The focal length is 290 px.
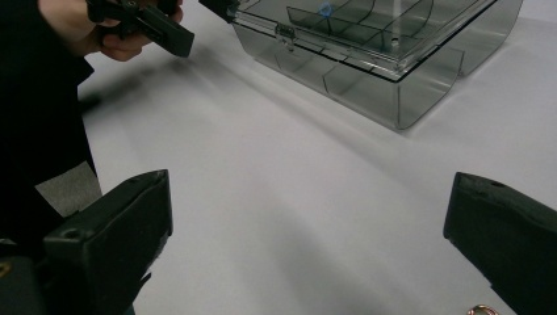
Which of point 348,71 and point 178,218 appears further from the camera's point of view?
point 178,218

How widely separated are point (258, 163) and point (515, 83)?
0.17m

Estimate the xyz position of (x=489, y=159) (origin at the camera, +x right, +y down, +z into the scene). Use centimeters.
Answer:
(11.2, 0.1, 15.1)

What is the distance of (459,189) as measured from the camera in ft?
0.25

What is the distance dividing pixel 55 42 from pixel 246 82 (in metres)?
0.20

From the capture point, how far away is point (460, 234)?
0.259ft

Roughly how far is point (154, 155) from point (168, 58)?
180mm

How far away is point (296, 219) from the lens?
0.17m

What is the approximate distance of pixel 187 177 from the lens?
0.710 feet

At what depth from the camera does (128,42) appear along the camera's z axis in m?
0.30

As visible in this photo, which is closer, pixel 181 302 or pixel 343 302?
pixel 343 302

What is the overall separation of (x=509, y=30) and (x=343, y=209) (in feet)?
0.56

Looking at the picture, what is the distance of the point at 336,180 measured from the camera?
17.3cm

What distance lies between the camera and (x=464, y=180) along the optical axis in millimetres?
76

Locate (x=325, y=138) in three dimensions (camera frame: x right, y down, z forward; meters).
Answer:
(0.032, -0.013, 0.196)

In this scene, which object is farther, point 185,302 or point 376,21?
point 376,21

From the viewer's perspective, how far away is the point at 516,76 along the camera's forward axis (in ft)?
0.59

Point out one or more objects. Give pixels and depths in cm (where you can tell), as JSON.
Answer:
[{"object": "copper-coloured ring", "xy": [484, 310]}, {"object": "box", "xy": [368, 53], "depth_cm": 15.6}]
